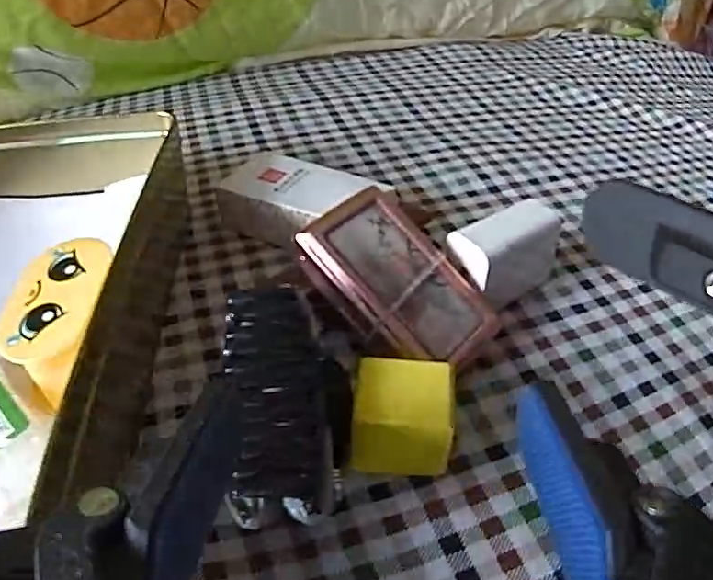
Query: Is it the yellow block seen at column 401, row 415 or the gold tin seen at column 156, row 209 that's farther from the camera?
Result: That would be the gold tin.
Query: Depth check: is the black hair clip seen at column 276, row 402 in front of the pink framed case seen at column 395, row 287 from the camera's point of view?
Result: Yes
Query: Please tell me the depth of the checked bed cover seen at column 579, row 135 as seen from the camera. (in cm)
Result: It's 35.7 cm away.
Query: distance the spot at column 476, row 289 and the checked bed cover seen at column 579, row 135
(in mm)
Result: Estimated: 212 mm.
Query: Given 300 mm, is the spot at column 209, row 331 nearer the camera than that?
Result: Yes
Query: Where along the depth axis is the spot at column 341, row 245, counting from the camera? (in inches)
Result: Close to 7.6 in.
